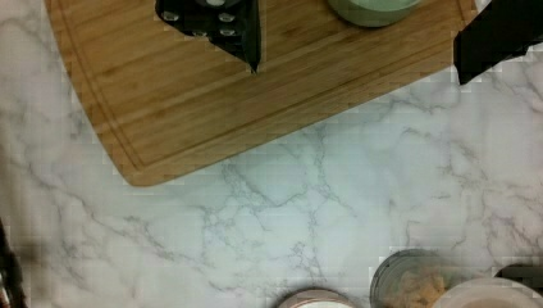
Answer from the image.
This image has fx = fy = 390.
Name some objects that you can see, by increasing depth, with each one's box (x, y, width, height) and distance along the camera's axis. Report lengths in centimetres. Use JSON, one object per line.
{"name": "clear food container", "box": [370, 249, 100, 59], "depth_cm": 34.6}
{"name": "wooden cutting board", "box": [46, 0, 430, 186], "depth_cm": 39.9}

